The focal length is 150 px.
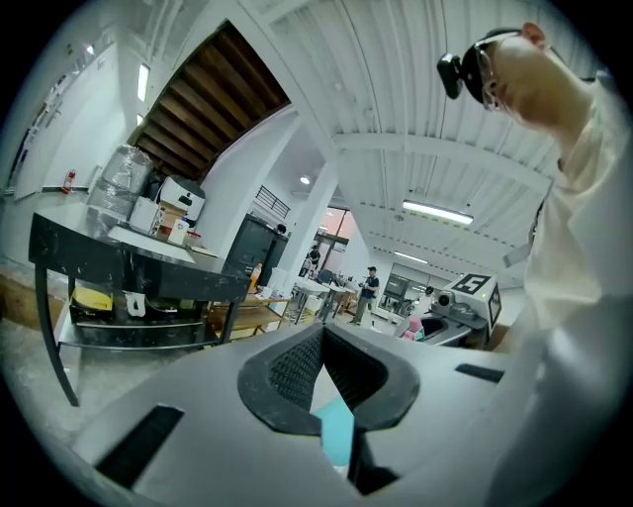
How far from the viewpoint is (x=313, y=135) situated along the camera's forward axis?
5.451 feet

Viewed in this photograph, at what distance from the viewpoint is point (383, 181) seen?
236.6cm

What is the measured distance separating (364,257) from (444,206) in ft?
9.507

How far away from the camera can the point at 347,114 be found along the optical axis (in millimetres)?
1417

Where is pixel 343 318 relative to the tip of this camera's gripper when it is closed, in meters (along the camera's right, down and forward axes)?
(0.674, 1.750, 3.787)

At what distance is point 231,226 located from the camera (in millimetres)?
1266

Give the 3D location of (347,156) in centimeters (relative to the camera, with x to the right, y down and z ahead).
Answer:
(46.3, -155.1, 215.3)

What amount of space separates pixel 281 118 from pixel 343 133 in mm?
885

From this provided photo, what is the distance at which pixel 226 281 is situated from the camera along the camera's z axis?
663 mm

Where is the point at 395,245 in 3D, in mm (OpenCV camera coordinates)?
(2613, -270, 4807)

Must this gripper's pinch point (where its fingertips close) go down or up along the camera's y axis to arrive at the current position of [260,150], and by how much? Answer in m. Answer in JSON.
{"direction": "up", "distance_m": 1.254}

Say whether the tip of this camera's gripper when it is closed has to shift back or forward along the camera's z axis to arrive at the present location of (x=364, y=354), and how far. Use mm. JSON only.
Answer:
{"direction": "back", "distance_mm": 40}

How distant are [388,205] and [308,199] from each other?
1949 millimetres

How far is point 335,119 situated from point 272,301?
2245 mm

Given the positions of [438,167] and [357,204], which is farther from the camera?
[357,204]

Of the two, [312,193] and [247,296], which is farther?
[312,193]

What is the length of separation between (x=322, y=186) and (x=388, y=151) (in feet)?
3.468

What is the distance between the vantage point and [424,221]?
112.43 inches

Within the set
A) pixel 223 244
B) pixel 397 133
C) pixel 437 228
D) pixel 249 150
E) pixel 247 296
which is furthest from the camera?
pixel 437 228

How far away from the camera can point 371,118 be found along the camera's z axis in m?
1.347

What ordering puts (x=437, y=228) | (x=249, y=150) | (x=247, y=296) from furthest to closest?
(x=437, y=228), (x=249, y=150), (x=247, y=296)

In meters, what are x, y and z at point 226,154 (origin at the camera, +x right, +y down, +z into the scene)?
(-1.572, -1.661, 2.028)

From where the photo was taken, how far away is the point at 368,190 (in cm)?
282.6

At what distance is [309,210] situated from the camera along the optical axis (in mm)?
2003

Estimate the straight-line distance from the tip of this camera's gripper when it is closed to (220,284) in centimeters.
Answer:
72.3

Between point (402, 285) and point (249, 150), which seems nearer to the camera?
point (249, 150)

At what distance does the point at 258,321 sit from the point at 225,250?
0.722m
